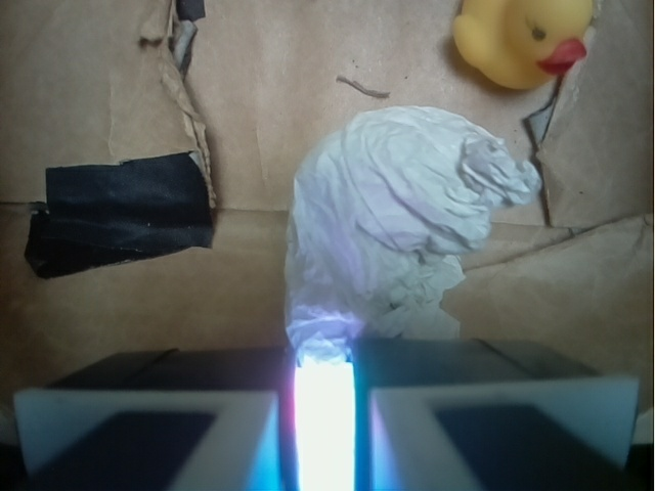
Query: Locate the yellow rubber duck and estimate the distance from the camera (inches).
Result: column 524, row 39, 2.7 in
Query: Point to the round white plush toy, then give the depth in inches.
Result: No round white plush toy in view
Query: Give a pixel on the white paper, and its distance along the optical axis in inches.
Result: column 399, row 219, 2.9 in
